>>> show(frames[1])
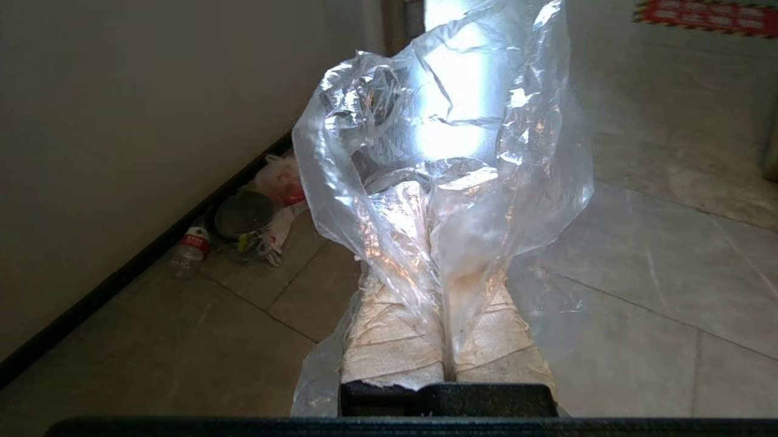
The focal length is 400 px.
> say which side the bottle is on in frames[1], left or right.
left
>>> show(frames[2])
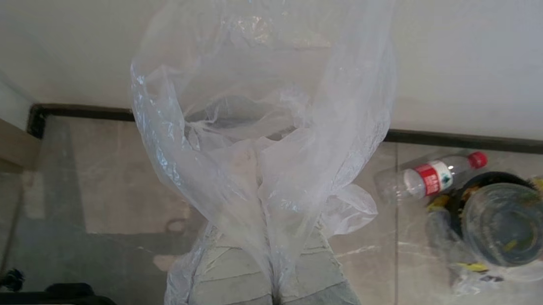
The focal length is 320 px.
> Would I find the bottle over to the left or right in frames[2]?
right
